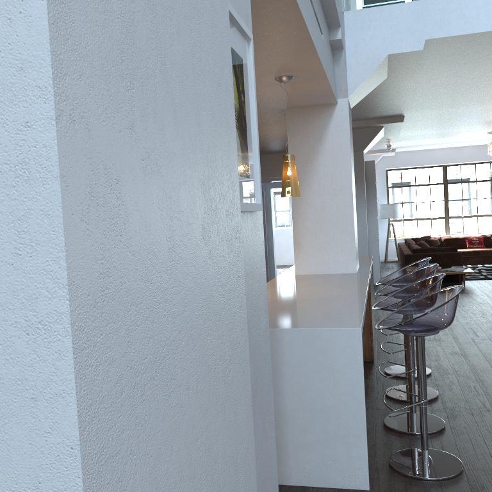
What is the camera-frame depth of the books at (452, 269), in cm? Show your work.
Edges: (440, 269), (464, 269)
Actual size parallel to the image plane: about 42.8 cm
Size in the image = 464 - 440 = 24 px
Focal length: about 570 px
Distance = focal length * actual size / size in the image = 570 * 42.8 / 24 = 1016.5 cm
